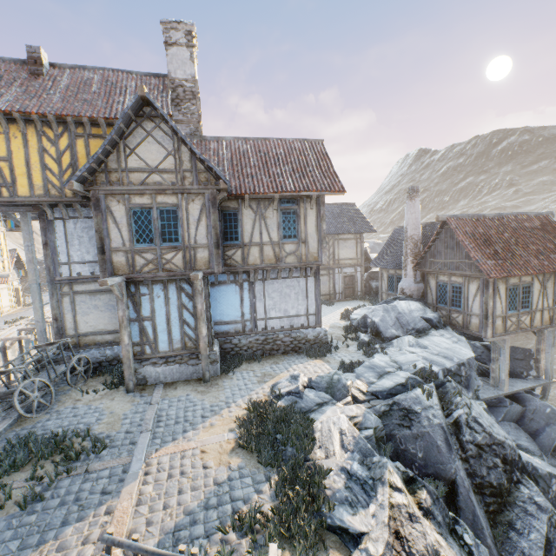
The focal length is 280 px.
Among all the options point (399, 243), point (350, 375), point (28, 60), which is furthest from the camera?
point (399, 243)

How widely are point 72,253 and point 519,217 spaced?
22.5 m

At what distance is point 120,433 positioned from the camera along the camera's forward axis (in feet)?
24.7

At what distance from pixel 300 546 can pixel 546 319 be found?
1693 centimetres

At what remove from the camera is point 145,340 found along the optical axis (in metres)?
10.2

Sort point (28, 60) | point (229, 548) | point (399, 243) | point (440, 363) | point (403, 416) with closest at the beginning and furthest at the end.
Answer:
point (229, 548)
point (403, 416)
point (440, 363)
point (28, 60)
point (399, 243)

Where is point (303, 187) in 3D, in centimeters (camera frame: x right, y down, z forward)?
(106, -376, 1152)

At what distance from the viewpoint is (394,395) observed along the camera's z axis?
8688mm

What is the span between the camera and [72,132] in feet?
34.1

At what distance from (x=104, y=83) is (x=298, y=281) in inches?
462

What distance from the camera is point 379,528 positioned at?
436cm

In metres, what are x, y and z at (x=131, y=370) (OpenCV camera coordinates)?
(-5.11, 3.23, 9.70)

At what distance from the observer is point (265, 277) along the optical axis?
489 inches

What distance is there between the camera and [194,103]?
12.5 meters

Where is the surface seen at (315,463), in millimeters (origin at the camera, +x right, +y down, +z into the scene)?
(819, 4019, 6023)

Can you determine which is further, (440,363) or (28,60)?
(28,60)

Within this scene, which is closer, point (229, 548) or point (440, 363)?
point (229, 548)

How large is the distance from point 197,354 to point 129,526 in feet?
19.3

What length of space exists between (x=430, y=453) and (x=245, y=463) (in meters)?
4.74

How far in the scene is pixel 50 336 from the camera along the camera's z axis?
25.7 meters

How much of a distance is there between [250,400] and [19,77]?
15.0m

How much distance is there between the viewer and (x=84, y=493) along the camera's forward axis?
18.7 ft
